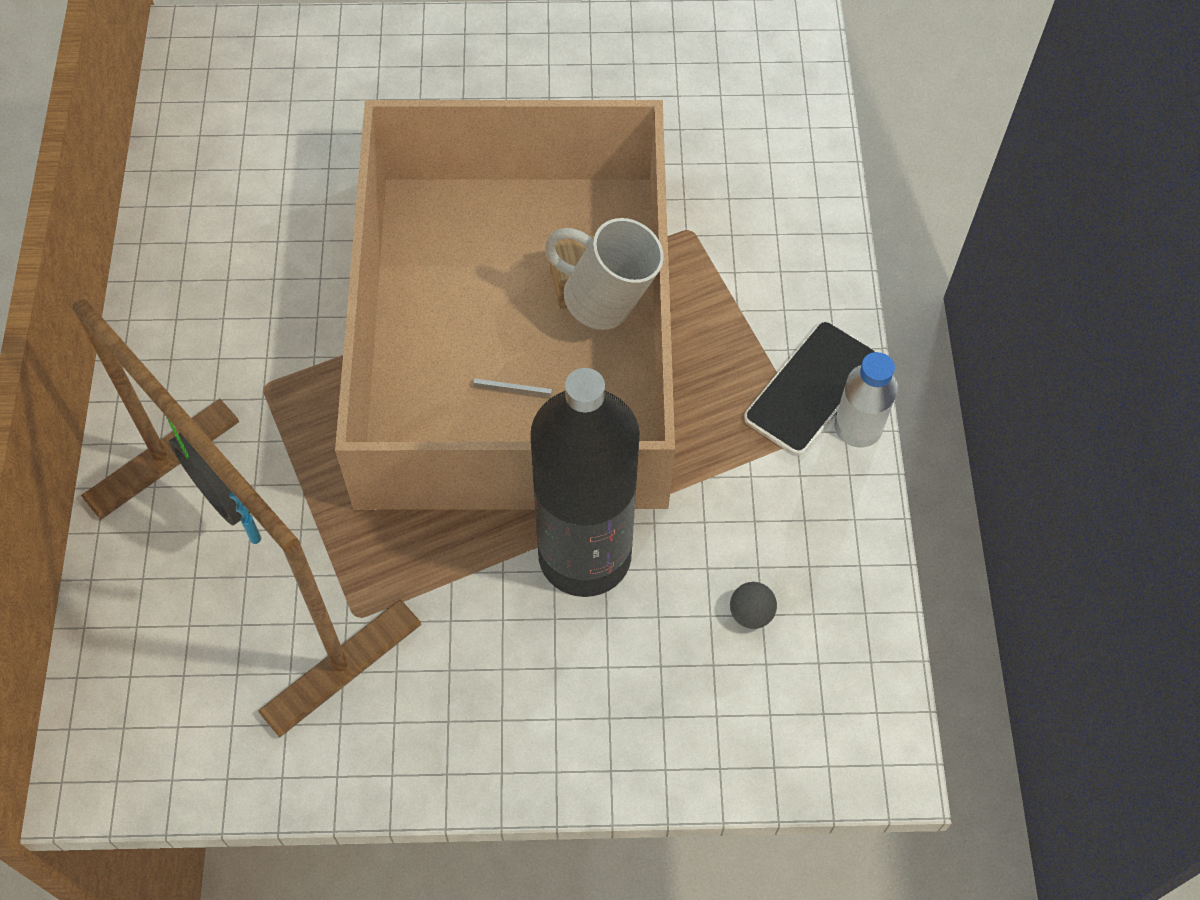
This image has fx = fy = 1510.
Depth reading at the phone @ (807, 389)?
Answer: Roughly 1.50 m.
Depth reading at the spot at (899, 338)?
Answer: Roughly 2.30 m.
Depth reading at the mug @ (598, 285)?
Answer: Roughly 1.41 m.
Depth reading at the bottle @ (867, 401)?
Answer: Roughly 1.40 m.
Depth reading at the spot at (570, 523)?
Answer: Roughly 1.26 m.
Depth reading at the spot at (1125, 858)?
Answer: Roughly 1.60 m.
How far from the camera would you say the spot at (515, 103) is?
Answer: Roughly 1.52 m.
